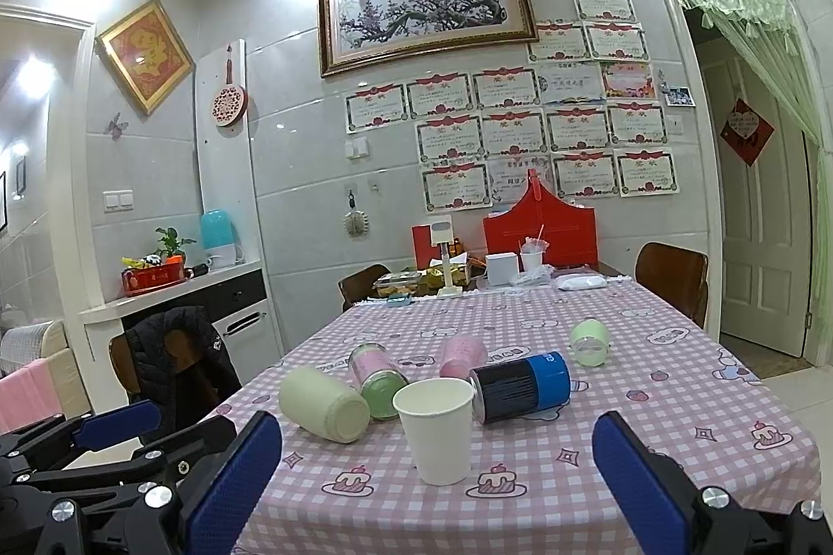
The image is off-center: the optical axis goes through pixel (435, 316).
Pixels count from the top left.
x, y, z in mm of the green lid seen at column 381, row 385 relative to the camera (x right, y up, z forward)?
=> -66, -100, 478
